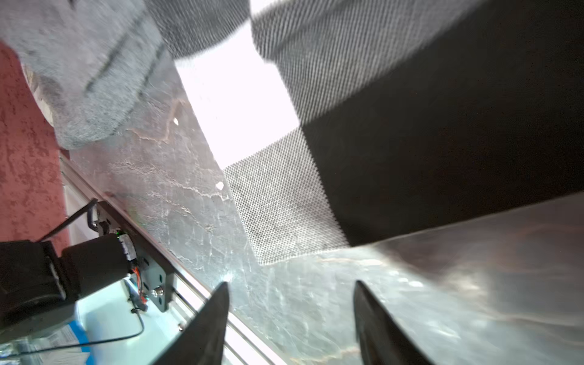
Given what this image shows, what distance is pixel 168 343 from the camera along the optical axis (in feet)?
0.96

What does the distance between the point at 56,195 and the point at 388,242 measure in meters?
0.66

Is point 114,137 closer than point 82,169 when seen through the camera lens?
Yes

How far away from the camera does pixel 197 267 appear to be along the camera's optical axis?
0.23 m

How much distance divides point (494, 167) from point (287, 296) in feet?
0.50

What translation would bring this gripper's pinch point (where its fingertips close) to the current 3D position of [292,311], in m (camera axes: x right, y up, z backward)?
(0.003, -0.050, -0.072)

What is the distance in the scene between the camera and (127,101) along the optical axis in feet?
0.79

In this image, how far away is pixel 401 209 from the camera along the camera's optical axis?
113 mm

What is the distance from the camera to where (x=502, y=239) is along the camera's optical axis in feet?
0.31

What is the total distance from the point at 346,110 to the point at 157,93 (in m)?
0.20

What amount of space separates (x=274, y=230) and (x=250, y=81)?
9.9cm

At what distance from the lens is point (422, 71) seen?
9.6 cm

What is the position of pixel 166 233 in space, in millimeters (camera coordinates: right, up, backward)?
(-150, -62, -251)

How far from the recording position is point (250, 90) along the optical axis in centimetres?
13.1

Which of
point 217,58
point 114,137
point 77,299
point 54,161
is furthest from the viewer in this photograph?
point 54,161

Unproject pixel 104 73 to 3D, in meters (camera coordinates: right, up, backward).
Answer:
(-0.194, 0.104, -0.215)

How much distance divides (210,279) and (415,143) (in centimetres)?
22.1

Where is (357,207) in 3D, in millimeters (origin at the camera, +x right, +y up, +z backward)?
(42, -16, -125)

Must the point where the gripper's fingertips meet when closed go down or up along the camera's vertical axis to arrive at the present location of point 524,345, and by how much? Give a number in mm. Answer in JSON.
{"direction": "down", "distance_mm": 23}

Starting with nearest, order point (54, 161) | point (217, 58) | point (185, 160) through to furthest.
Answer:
point (217, 58)
point (185, 160)
point (54, 161)

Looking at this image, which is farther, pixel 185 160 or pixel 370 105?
pixel 185 160

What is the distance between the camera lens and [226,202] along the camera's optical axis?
0.19 metres

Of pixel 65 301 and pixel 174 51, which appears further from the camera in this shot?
pixel 65 301

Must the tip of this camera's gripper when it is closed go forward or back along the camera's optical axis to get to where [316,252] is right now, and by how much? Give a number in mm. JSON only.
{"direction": "forward", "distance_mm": 50}

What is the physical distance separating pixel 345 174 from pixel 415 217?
0.140 feet

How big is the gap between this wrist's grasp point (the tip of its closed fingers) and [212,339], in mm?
35

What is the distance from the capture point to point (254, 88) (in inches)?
5.10
